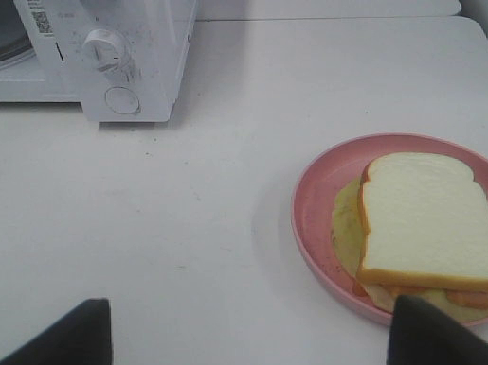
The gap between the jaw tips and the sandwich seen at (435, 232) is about 29.4 cm.
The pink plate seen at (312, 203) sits 34.0 cm from the gripper's fingertips.
